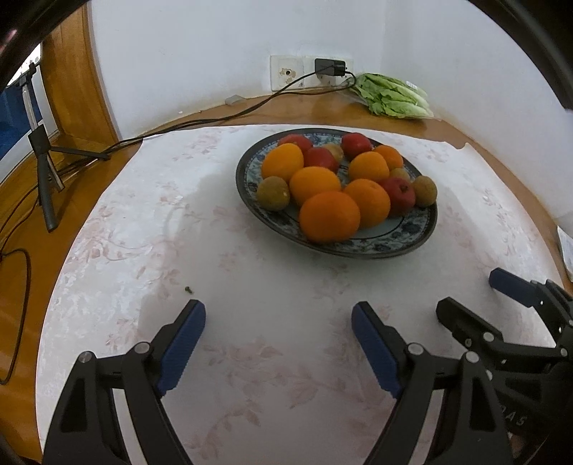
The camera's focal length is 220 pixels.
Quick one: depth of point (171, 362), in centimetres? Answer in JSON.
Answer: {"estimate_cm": 6.9}
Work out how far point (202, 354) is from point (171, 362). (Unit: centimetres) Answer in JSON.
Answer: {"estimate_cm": 3.6}
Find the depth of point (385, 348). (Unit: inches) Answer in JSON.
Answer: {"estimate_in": 2.8}
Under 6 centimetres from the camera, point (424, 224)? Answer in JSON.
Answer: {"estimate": false}
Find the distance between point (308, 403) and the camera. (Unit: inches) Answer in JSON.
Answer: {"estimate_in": 3.5}
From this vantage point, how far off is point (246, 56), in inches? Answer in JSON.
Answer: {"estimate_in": 12.3}
